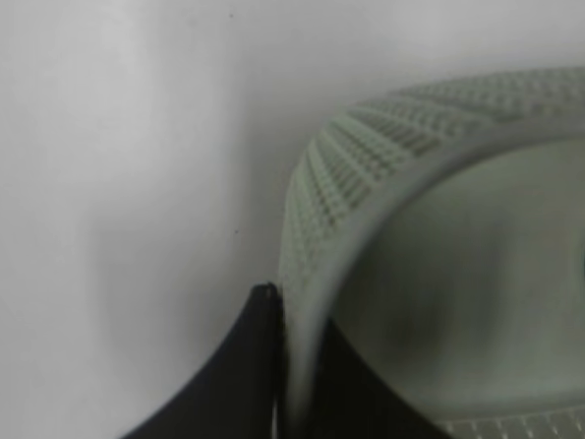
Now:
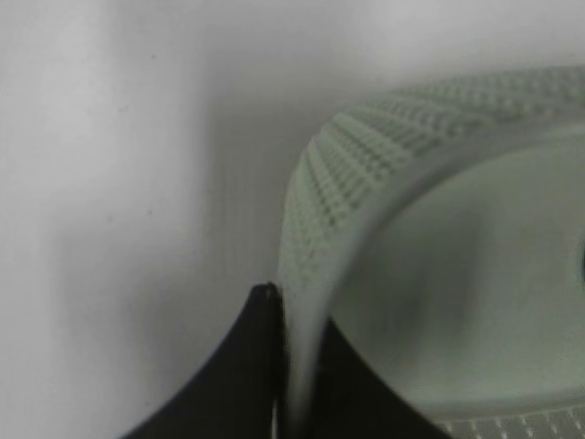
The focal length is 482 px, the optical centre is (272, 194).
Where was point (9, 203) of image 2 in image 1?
[91, 0]
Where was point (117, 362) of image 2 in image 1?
[205, 185]
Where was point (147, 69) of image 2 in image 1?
out of view
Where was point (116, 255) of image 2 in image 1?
[200, 62]
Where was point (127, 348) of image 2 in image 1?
[214, 170]
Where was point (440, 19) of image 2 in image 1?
out of view
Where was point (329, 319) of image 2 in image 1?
on the gripper
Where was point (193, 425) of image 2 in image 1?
on the gripper
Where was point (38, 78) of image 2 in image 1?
out of view
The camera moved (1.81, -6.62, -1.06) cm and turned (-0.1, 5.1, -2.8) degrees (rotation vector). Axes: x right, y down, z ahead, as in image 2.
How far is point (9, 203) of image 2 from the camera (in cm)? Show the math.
Match in image 1: (91, 0)
Lens distortion: small
Corrected for the turn = (91, 0) rotated by (0.1, -5.1, 2.8) degrees = (50, -18)
Shift in y = -18 - 203 = -221 px
Pixels from centre = -18 - 194 = -212 px
Depth = (focal length × move down - pixels from centre × move ahead) / shift = (482 × (-6.62) - (-212) × (-1.06)) / (-221) = (-3190.84 - 224.72) / (-221) = -3415.56 / (-221) = 15.5 cm
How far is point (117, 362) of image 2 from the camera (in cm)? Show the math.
Match in image 1: (205, 185)
Lens distortion: small
Corrected for the turn = (205, 185) rotated by (0.1, -5.1, 2.8) degrees = (161, 180)
Shift in y = 180 - 362 = -182 px
Pixels from centre = 180 - 194 = -14 px
Depth = (focal length × move down - pixels from centre × move ahead) / shift = (482 × (-6.62) - (-14) × (-1.06)) / (-182) = (-3190.84 - 14.84) / (-182) = -3205.68 / (-182) = 17.6 cm
